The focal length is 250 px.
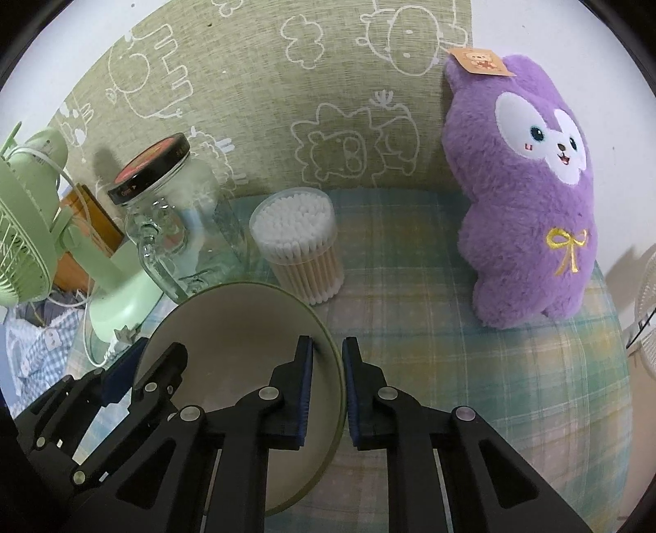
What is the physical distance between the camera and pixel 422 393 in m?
0.14

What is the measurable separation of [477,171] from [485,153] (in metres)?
0.01

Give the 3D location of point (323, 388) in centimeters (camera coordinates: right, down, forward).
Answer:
(-0.1, 4.5, 10.0)

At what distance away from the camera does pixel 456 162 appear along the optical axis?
145mm

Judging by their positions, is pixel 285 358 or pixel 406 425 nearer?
pixel 406 425

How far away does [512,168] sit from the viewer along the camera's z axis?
10.9 cm

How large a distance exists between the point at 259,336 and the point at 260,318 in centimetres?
1.1

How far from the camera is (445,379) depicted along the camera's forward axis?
0.15 m

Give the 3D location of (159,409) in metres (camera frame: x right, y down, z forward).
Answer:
(-0.072, 0.055, 0.081)

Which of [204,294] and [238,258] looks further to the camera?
[238,258]

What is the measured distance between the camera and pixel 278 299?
126 millimetres

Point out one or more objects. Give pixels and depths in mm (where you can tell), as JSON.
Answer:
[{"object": "purple plush toy", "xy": [529, 197], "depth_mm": 107}, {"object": "white fan", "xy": [646, 312]}, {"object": "bowl", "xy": [238, 328], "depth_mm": 136}]

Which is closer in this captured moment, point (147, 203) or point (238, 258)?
point (147, 203)

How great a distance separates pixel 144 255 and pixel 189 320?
0.191 ft

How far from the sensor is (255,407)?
0.228 feet

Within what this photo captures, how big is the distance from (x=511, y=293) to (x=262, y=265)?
210mm

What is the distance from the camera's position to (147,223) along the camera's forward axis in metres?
0.14

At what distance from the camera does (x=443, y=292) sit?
184 mm
